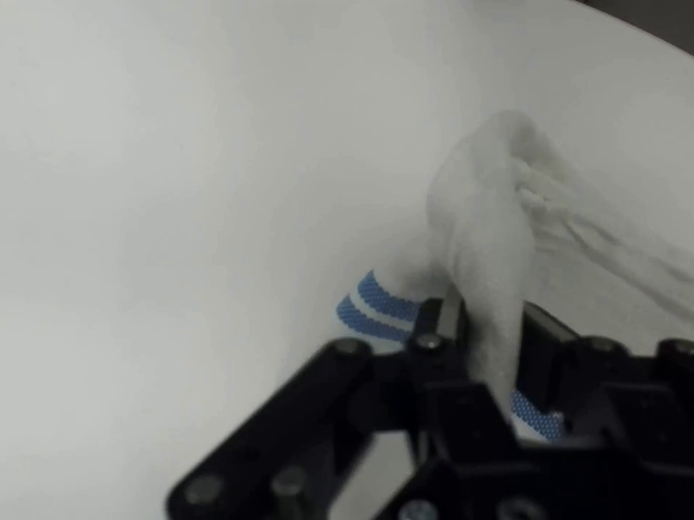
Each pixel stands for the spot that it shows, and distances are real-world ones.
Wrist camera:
> Work out how far pixel 374,42 is from pixel 79,471.
about 26.9 cm
> Is pixel 302,460 nearer the camera than pixel 374,42, or is it the reverse?
pixel 302,460
> Find the depth of pixel 79,471.
about 27.2 cm
> Is pixel 283,273 less than 19 cm out from the lens?
no
> Check: pixel 136,237 nearer than 50 cm to camera?
yes
> What's the distance from my viewpoint to pixel 407,131?
about 27.3 cm
> how far is pixel 407,131 from pixel 136,237 in real life
about 15.6 cm
> distance from camera to pixel 153,216?
about 29.6 cm
